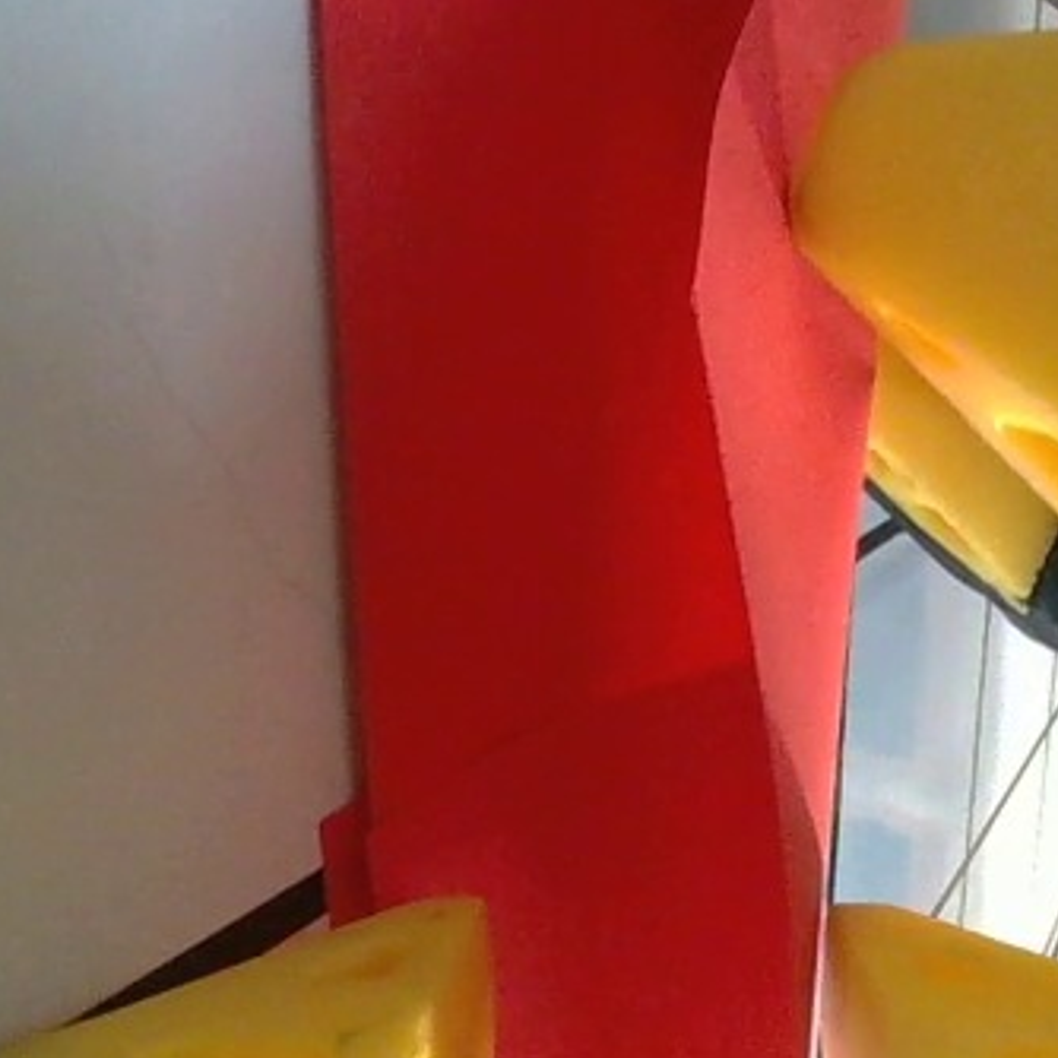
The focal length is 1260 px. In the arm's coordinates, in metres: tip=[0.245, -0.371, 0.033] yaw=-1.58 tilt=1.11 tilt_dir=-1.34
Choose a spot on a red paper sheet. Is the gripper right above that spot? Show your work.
Red paper sheet: at (587, 39)
Where the gripper would land: (456, 904)
Gap right in the image: about 0.020 m
Gap up in the image: about 0.068 m
Image right, in the arm's axes = (cos(yaw), sin(yaw)) = (cos(-1.58), sin(-1.58)) = (-0.009, -1.000)
Image up, in the arm's axes = (-sin(yaw), cos(yaw)) = (1.000, -0.009)
Move = gap right * image right + gap up * image up = 0.020 * (-0.009, -1.000) + 0.068 * (1.000, -0.009) = (0.068, -0.021) m
New position = tip + move = (0.245, -0.371) + (0.068, -0.021) = (0.313, -0.392) m
Distance to move = sqrt(0.068^2 + (-0.021)^2) = 0.071 m
Lined up (within 0.02 m)? 0.071 >= 0.02, so no
